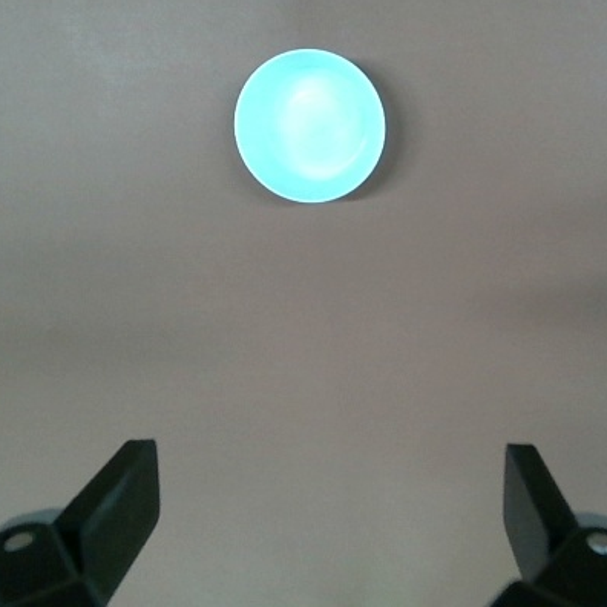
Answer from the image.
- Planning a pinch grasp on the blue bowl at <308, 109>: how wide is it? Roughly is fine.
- 119mm
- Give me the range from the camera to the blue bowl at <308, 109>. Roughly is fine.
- 505mm
